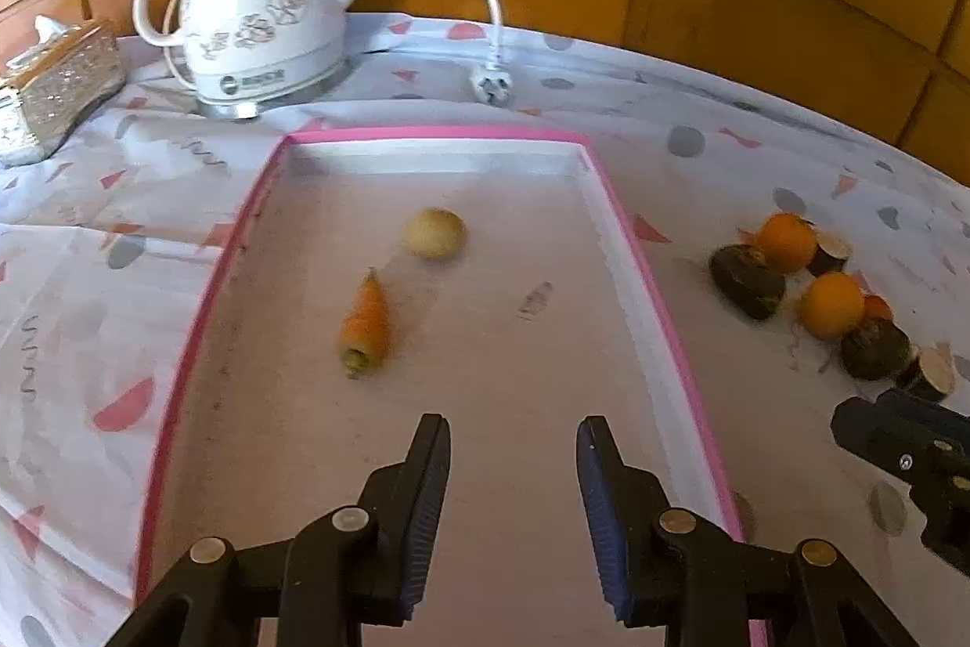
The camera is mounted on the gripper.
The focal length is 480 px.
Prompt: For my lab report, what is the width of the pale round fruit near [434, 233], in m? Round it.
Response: about 0.03 m

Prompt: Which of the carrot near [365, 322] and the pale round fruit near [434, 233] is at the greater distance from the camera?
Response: the pale round fruit

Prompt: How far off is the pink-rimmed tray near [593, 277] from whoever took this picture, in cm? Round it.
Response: about 24 cm

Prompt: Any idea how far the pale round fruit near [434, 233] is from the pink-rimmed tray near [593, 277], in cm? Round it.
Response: about 8 cm

